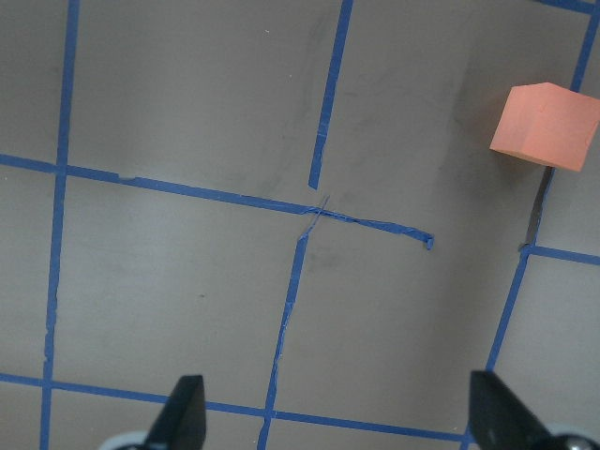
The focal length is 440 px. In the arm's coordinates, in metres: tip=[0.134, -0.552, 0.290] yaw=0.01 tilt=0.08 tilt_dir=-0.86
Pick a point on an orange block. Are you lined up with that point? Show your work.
Orange block: pixel (548, 122)
Spot straight below the gripper: (301, 236)
Gap right in the picture ≈ 0.214 m
Gap up in the picture ≈ 0.106 m
Picture right, in the arm's axes = (cos(yaw), sin(yaw)) = (cos(0.01), sin(0.01)) = (1.000, 0.010)
Picture up, in the arm's axes = (-sin(yaw), cos(yaw)) = (-0.010, 1.000)
Move = gap right × picture right + gap up × picture up = 0.214 × (1.000, 0.010) + 0.106 × (-0.010, 1.000) = (0.213, 0.108) m
Goal = tip + move = (0.134, -0.552) + (0.213, 0.108) = (0.347, -0.444) m
Distance to move = √(0.213² + 0.108²) = 0.239 m
Lined up (within 0.02 m)? 0.239 ≥ 0.02, so no
